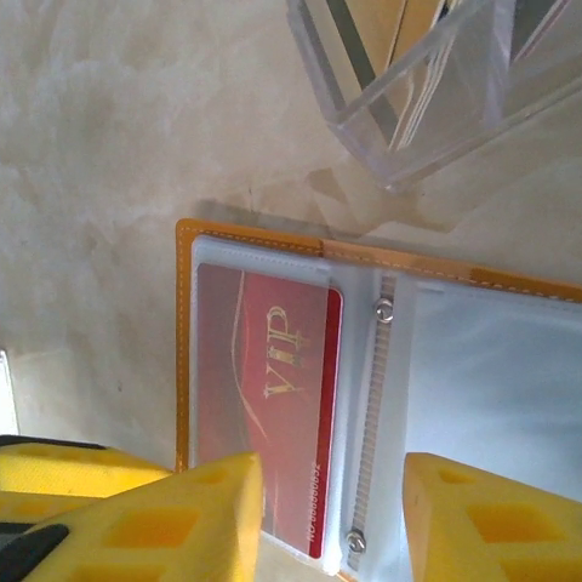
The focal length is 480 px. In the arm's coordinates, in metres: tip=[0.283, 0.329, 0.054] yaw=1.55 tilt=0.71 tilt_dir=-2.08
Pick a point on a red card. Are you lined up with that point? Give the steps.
Red card: at (267, 336)
Spot straight below the gripper: (412, 422)
Gap right in the picture: about -0.049 m
Gap up in the picture: about 0.015 m
Picture right, in the arm's axes = (cos(yaw), sin(yaw)) = (cos(1.55), sin(1.55)) = (0.021, 1.000)
Picture up, in the arm's axes = (-sin(yaw), cos(yaw)) = (-1.000, 0.021)
Move = gap right * picture right + gap up * picture up = -0.049 * (0.021, 1.000) + 0.015 * (-1.000, 0.021) = (-0.016, -0.049) m
Goal = tip + move = (0.283, 0.329) + (-0.016, -0.049) = (0.267, 0.280) m
Length of the move = sqrt((-0.016)^2 + (-0.049)^2) = 0.052 m
Lined up (within 0.02 m)? 0.052 >= 0.02, so no
